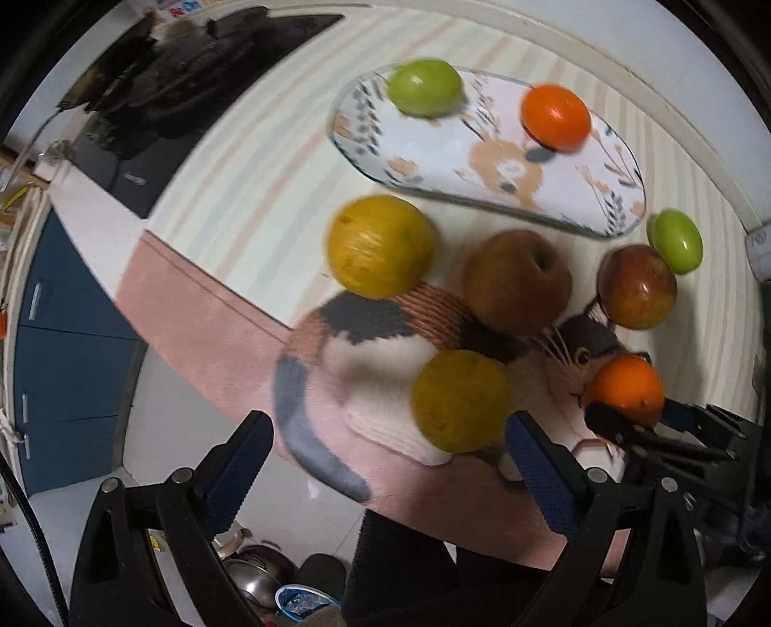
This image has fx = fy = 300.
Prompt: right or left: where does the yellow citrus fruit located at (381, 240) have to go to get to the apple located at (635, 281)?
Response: right

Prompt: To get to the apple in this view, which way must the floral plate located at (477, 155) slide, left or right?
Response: right

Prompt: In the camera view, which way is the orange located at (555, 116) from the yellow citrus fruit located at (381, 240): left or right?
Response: right

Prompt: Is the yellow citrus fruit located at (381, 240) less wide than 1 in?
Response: no

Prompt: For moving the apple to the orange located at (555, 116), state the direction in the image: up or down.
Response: up

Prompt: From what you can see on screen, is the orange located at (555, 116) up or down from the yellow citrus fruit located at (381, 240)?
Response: up

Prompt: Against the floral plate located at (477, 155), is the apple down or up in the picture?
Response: down

